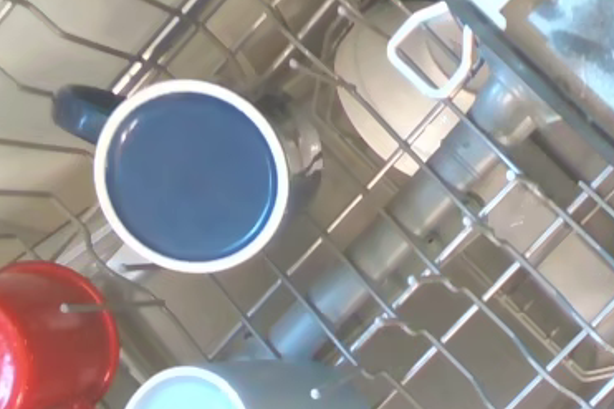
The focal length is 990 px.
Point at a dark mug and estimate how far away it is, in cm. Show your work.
Position in the image: (189, 179)
Edges: (95, 176), (320, 176)
Size in the image = 320 - 95 = 225 px
Physical size ≈ 10.1 cm
Distance from the camera = focal length · physical size / size in the image = 990 · 10.1 / 225 = 44.4 cm
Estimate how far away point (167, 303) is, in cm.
56.6
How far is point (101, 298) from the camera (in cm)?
54.4
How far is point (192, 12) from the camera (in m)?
0.507
